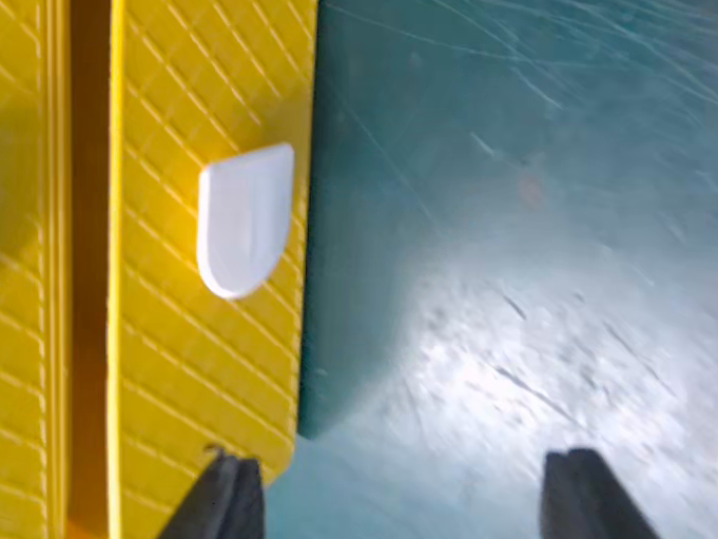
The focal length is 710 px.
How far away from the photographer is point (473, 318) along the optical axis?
0.686ft

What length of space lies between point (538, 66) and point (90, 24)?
4.47 inches

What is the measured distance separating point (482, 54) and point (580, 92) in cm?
2.8

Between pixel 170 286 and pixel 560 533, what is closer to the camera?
pixel 560 533

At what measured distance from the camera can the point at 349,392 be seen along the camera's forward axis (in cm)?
24.5

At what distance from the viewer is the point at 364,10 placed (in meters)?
0.203

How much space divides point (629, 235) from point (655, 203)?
10 millimetres

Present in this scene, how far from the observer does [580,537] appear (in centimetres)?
9.1

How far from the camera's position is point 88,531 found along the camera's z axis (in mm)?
221

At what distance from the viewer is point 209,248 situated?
0.186 meters

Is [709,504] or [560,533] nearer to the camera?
[560,533]

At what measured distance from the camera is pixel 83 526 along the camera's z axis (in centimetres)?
22.1

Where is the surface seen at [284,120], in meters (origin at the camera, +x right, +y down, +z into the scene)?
(-0.021, -0.042, 0.205)

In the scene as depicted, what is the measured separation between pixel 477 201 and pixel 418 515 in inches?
3.83

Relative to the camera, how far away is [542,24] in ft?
0.568

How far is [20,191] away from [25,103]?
0.019m

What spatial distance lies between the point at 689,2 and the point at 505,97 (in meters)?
0.050

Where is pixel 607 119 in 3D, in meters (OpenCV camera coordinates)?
(0.062, -0.035, 0.170)

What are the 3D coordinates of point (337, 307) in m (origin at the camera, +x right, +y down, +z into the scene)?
(-0.006, 0.009, 0.238)

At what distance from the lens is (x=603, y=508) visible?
0.088 metres
